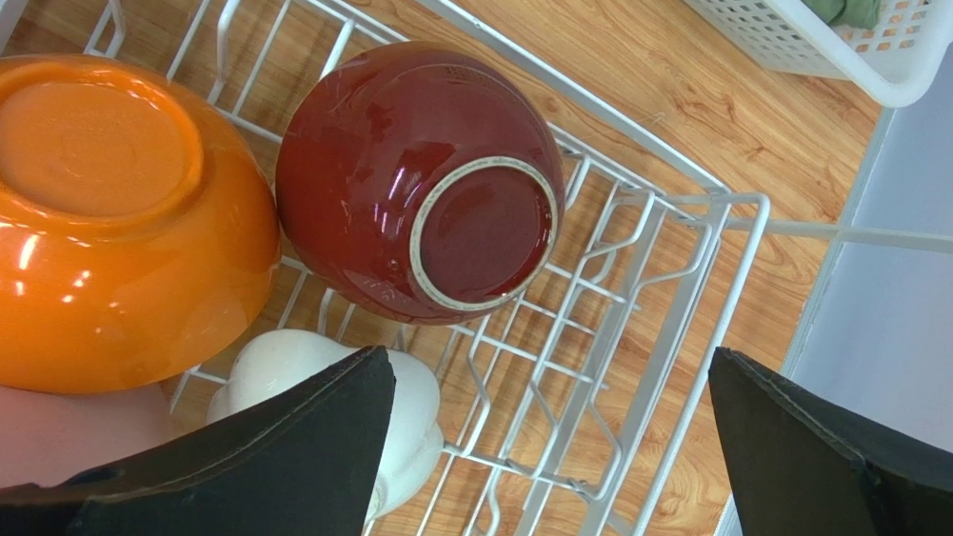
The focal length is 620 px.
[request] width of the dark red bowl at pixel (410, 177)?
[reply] 10.5 cm
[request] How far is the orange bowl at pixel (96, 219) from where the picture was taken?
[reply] 16.6 cm
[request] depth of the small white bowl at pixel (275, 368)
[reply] 22.6 cm
